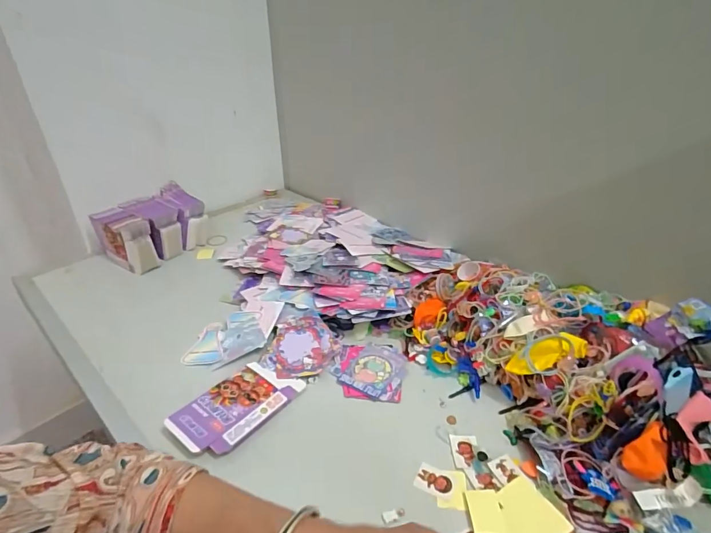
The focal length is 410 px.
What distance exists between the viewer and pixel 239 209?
102.2 centimetres

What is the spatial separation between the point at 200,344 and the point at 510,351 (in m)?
0.430

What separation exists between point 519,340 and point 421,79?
15.94 inches

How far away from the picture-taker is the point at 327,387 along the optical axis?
1.764 feet

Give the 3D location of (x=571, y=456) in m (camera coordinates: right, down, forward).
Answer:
(0.232, 0.204, 0.442)

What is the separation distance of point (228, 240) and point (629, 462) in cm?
76.9

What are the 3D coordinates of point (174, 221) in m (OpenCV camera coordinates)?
(-0.356, -0.089, 0.807)

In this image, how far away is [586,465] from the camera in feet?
1.406

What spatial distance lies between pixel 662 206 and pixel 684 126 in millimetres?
127

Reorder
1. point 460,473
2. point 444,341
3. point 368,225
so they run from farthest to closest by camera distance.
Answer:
point 368,225 > point 444,341 > point 460,473

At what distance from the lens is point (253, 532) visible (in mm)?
264

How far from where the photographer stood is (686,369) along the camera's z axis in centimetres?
41.6

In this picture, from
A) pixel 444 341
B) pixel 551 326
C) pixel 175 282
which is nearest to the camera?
pixel 551 326

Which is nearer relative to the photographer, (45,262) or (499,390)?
(499,390)

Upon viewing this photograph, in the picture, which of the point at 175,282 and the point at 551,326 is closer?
the point at 551,326

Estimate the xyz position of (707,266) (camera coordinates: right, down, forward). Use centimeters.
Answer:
(53.3, 0.0, 62.0)

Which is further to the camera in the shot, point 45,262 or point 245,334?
point 45,262

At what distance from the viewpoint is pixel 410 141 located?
0.789 meters

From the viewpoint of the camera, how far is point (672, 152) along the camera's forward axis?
538mm

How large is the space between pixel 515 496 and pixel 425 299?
0.928ft

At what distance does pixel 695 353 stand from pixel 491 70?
42.0 cm

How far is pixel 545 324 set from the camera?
0.517 meters

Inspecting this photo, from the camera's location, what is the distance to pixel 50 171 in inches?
36.54
